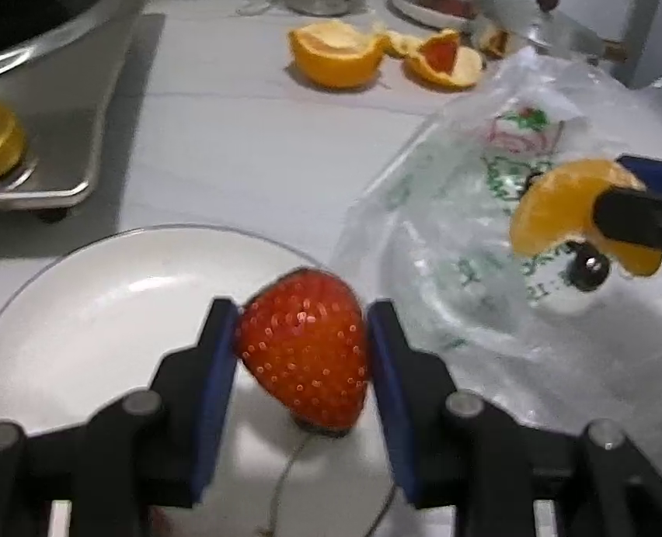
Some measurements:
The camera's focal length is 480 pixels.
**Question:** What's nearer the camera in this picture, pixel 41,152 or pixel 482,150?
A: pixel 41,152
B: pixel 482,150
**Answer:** A: pixel 41,152

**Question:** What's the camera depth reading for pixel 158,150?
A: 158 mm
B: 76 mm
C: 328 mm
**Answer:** C: 328 mm

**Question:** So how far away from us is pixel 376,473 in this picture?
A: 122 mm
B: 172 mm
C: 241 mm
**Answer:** B: 172 mm

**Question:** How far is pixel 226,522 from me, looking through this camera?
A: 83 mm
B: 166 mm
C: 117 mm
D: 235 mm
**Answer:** B: 166 mm

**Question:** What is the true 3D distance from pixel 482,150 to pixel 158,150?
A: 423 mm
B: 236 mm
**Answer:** B: 236 mm

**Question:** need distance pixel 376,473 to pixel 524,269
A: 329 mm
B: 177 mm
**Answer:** B: 177 mm

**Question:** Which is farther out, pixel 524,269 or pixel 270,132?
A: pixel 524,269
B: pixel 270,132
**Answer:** B: pixel 270,132

